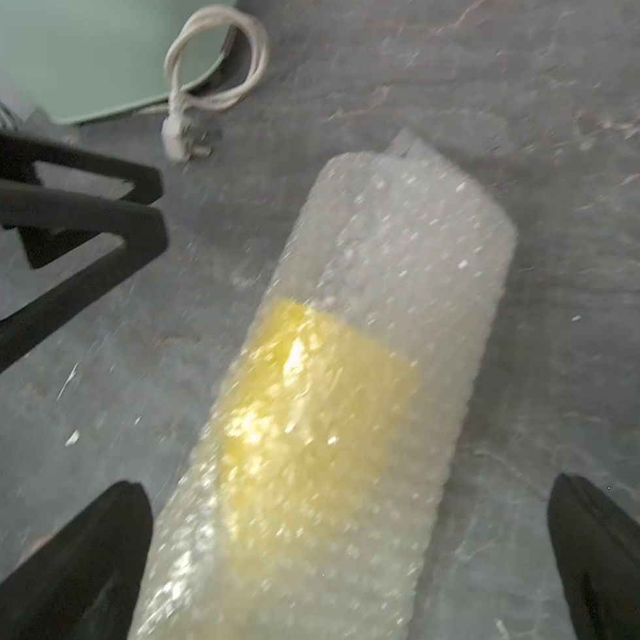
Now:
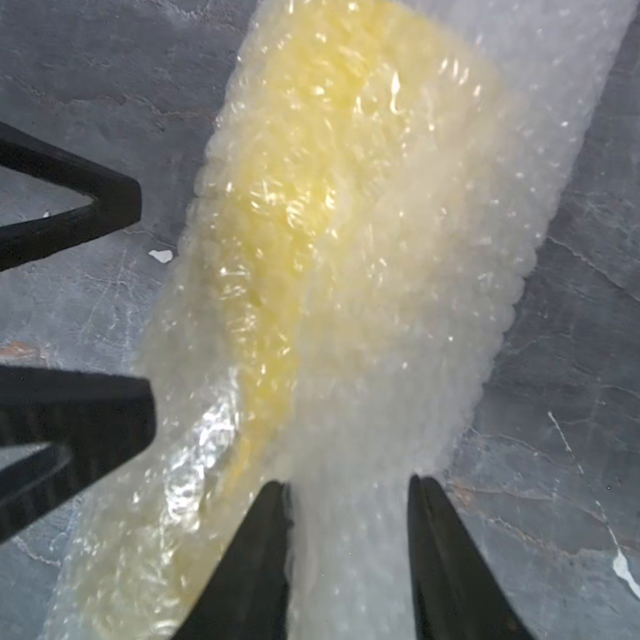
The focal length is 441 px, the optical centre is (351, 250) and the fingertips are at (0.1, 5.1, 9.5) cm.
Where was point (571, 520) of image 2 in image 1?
out of view
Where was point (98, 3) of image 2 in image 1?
[193, 275]
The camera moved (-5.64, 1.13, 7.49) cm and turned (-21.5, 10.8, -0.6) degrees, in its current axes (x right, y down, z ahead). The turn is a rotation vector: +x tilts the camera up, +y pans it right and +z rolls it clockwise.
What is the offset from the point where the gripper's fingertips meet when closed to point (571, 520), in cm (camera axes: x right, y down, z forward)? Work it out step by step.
Same point in image 1: out of view, so can't triangulate
Estimated depth ≈ 17.0 cm
Right of the camera ≈ 8.5 cm
Down from the camera ≈ 9.8 cm
From the fingertips = (right, down, depth) - fingertips = (8.5, 9.8, 17.0) - (0.1, 5.1, 9.5) = (8.4, 4.7, 7.5) cm
Between the fingers? no
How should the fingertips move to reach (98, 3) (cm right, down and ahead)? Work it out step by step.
Same point in image 1: (193, 275)
Lens distortion: small, but non-square pixels can throw off triangulation
Estimated depth ≈ 22.4 cm
Right of the camera ≈ -12.9 cm
Down from the camera ≈ -11.7 cm
From the fingertips = (right, down, depth) - fingertips = (-12.9, -11.7, 22.4) - (0.1, 5.1, 9.5) = (-13.0, -16.8, 12.9) cm
Between the fingers? no
